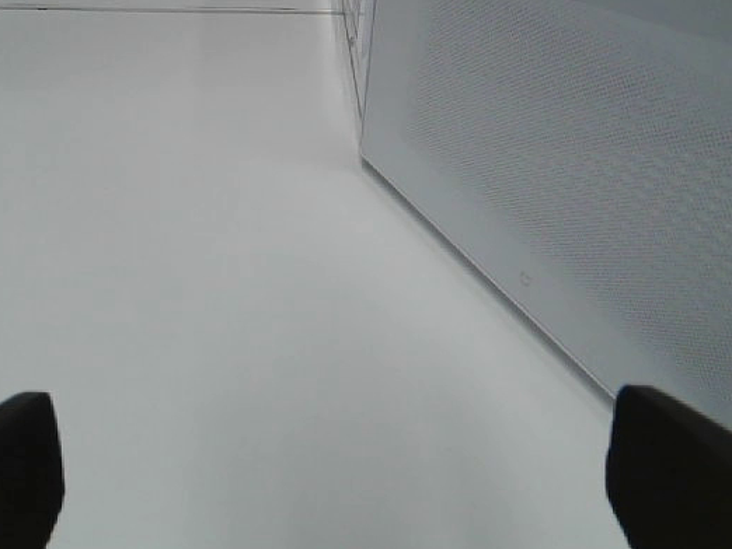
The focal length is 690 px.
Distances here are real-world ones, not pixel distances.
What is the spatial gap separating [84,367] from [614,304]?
30.0 cm

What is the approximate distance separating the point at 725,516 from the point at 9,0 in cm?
75.0

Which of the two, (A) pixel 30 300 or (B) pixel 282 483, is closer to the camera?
(B) pixel 282 483

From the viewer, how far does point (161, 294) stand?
0.443m

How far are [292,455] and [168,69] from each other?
1.272ft

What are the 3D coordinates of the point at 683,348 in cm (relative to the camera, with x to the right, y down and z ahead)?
(15.4, 3.6, 34.7)

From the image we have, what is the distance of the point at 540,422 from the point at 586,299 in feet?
0.250

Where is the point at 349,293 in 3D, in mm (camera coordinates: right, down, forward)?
(-11, 12, 456)

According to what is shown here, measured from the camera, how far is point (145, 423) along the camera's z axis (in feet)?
1.255

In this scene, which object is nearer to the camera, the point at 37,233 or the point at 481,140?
the point at 481,140

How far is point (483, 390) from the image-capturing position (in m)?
0.417

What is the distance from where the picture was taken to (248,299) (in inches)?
17.58

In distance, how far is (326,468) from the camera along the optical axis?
37.5 cm

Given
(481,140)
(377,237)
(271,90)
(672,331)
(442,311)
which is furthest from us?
(271,90)

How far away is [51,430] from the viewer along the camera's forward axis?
0.381 ft

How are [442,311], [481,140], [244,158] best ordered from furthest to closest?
[244,158], [442,311], [481,140]

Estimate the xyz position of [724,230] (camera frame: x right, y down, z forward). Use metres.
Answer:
(0.152, -0.019, 0.303)

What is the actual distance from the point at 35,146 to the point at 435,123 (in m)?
0.311

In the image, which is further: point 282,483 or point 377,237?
point 377,237

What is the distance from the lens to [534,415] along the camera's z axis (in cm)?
40.9

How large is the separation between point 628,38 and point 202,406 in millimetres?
286

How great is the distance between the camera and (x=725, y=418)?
0.341 m

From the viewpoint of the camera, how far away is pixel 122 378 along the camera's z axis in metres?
0.400
